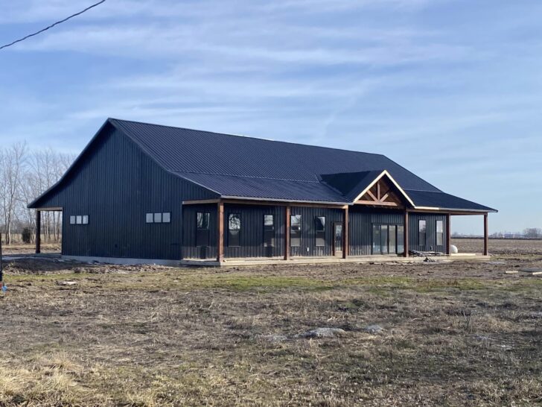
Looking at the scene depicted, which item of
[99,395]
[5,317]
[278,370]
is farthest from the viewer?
[5,317]

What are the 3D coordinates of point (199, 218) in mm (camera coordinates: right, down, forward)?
(-3090, 631, 28750)

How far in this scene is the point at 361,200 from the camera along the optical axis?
3238 centimetres

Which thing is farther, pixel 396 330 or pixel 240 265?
pixel 240 265

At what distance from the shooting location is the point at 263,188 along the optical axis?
29.2m

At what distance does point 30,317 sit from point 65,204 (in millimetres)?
24483

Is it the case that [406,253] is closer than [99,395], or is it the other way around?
[99,395]

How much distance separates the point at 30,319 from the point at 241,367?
5419 millimetres

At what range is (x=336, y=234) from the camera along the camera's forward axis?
34656 millimetres

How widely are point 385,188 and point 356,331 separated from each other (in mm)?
24287

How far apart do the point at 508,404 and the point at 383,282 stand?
12.7m

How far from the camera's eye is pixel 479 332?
9.74m

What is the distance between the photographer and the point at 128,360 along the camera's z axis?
7969 millimetres

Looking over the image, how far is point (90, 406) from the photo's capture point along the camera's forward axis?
6.00m

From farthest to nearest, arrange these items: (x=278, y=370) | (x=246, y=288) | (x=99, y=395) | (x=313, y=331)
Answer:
1. (x=246, y=288)
2. (x=313, y=331)
3. (x=278, y=370)
4. (x=99, y=395)

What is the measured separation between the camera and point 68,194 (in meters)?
35.0

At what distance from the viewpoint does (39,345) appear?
8.87m

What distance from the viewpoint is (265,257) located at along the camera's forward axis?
30922 millimetres

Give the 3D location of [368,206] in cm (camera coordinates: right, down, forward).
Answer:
(530, 18, 3581)

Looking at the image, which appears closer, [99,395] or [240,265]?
[99,395]

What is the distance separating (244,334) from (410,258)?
26.0m

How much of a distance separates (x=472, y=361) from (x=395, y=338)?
152 cm

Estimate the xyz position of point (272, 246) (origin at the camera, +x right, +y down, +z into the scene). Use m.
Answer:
(0.05, 2.03, 31.39)
